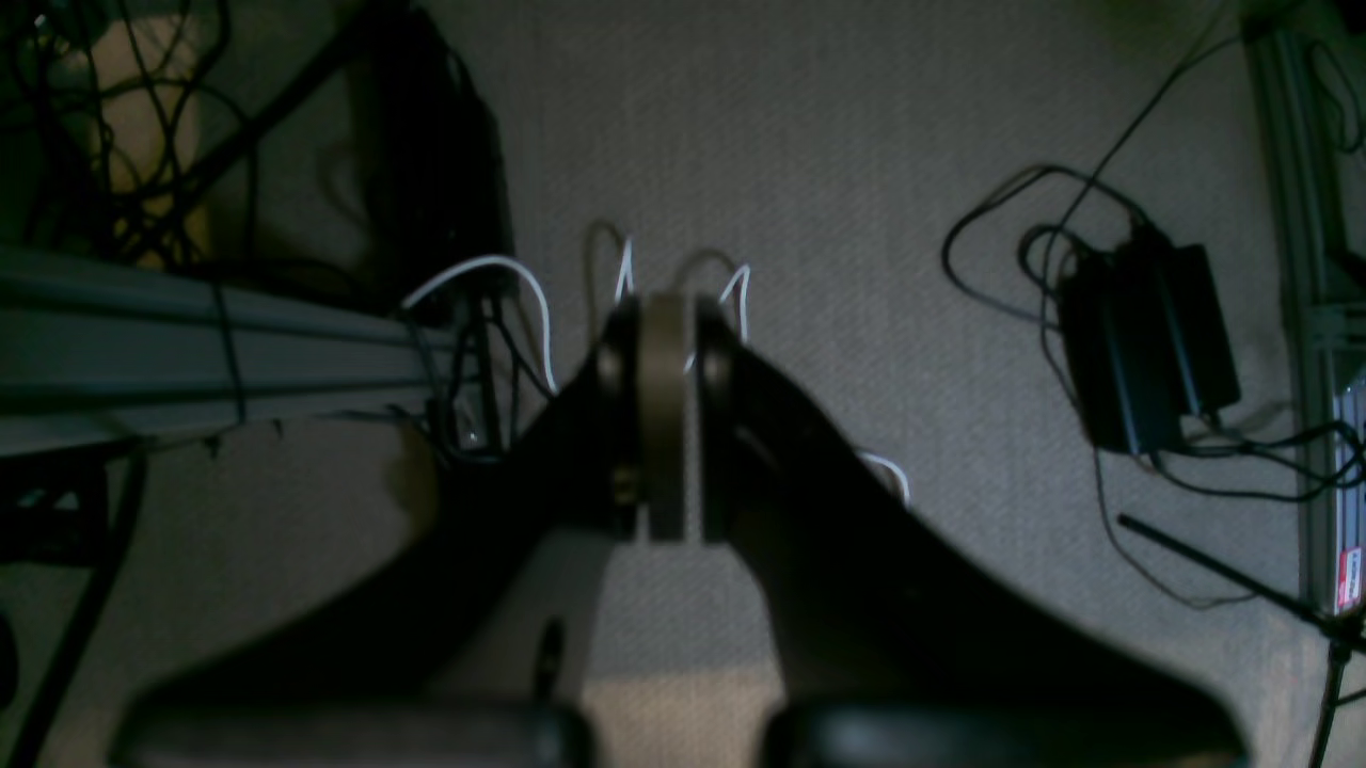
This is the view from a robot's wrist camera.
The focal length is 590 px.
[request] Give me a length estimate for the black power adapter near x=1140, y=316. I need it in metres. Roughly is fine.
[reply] 0.26 metres
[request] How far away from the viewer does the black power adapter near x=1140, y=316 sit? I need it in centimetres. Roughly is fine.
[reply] 71 centimetres
